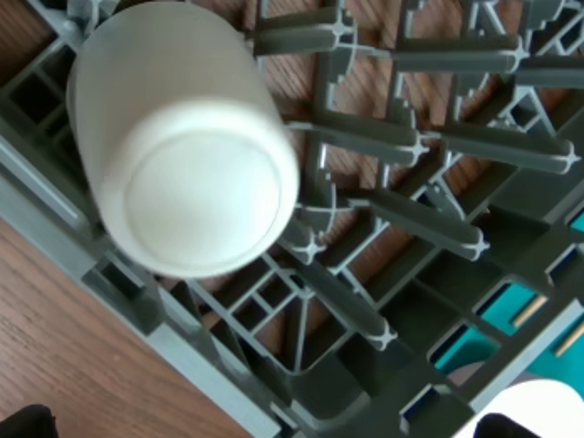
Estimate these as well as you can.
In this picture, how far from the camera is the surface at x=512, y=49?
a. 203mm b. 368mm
a.
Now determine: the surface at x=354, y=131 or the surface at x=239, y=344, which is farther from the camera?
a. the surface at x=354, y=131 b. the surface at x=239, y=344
b.
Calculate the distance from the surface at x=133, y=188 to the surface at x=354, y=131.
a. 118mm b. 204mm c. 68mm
a.
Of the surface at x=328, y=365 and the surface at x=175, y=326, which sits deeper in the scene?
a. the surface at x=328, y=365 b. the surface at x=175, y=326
a.
